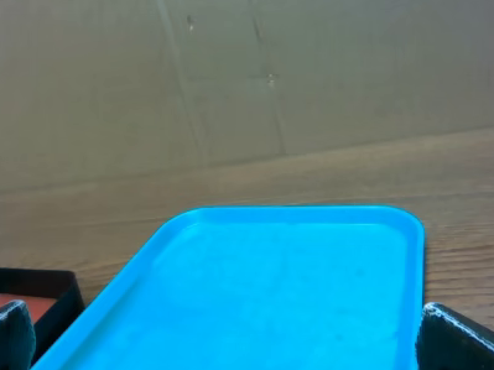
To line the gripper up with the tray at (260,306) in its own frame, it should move 0.032 m right and 0.180 m down.
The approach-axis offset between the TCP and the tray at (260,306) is 0.203 m.
